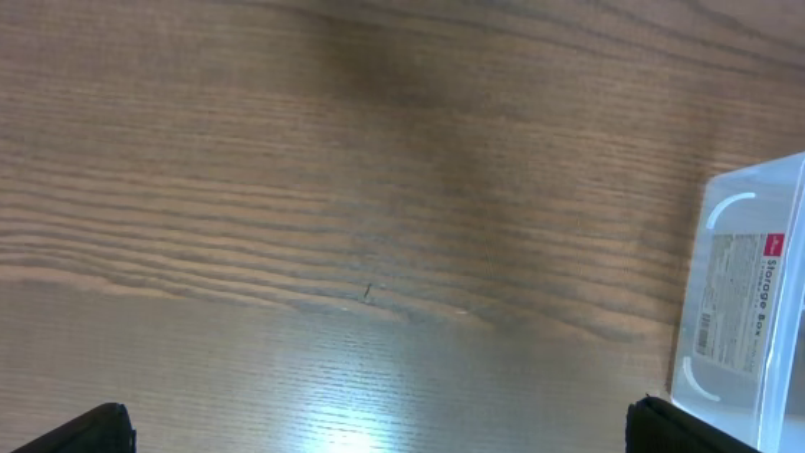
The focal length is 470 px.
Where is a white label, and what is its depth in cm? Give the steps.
Pixel: (745, 259)
Endpoints: (726, 366), (751, 235)
Span in the image = √((751 - 726)² + (366 - 235)²) = 133 px
Physical span ≈ 7.7 cm
Distance = focal length · physical span / span in the image = 470 · 7.7 / 133 = 27.2 cm
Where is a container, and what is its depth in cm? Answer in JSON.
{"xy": [758, 386], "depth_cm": 23.9}
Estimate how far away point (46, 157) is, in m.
0.30
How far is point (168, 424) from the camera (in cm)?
31.6
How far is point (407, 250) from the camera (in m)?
0.32
